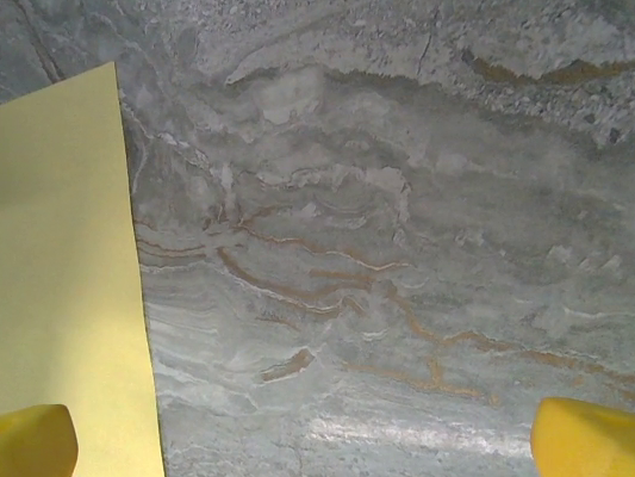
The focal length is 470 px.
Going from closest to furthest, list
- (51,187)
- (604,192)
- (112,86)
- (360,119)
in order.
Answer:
(604,192), (360,119), (112,86), (51,187)

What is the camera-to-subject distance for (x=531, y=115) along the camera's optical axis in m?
0.121

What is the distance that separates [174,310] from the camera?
0.188 m

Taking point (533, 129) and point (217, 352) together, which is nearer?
point (533, 129)

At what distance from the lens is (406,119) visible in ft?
0.448

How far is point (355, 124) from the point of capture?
14.4cm

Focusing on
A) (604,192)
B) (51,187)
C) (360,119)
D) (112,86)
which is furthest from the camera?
(51,187)

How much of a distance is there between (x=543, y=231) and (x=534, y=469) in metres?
0.066

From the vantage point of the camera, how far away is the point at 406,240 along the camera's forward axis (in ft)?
0.459

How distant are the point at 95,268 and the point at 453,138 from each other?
16.5 centimetres

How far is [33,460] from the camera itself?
7.9 centimetres

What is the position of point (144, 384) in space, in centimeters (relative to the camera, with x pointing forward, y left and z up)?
(20.1, 7.7, -6.5)

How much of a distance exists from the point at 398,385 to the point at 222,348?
0.070m

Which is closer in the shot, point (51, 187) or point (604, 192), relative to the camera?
point (604, 192)

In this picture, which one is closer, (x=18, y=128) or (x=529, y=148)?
(x=529, y=148)

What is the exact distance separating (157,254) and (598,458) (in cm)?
16.2

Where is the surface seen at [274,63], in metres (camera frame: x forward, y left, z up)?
(0.155, 0.014, 0.058)

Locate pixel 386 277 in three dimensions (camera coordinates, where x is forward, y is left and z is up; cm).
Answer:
(14.4, -2.1, -1.2)

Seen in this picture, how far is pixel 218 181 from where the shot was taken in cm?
17.1

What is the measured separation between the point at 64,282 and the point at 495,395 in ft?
0.644

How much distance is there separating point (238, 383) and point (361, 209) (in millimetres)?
83

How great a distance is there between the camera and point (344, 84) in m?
0.144

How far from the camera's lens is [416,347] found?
14.2 cm
